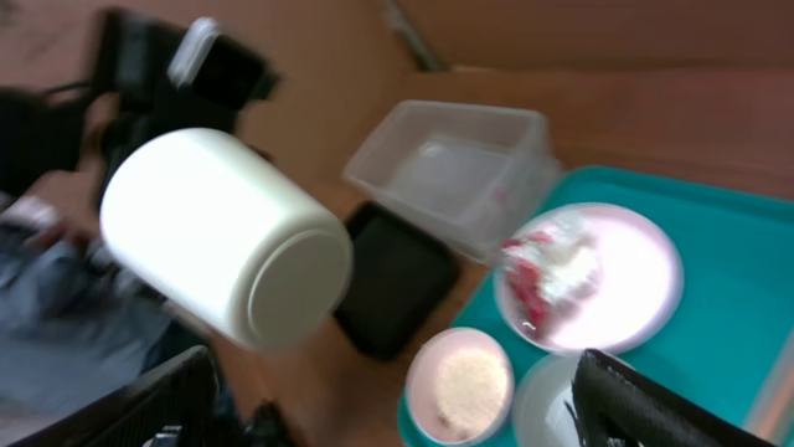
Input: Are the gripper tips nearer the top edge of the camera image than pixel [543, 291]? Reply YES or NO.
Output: NO.
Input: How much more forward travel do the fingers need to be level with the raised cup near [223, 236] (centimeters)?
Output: It's 6.4 centimeters.
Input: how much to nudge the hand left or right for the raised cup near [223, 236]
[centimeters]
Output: Close to 6.5 centimeters left.
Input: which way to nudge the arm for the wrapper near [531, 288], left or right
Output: Looks like right.
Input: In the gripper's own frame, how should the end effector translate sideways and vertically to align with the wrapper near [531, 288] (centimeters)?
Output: Move 14.8 centimeters right and 17.6 centimeters down.
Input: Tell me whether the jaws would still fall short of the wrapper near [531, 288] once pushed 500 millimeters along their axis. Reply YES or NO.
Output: NO
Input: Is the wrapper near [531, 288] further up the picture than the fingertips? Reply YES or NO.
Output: YES.
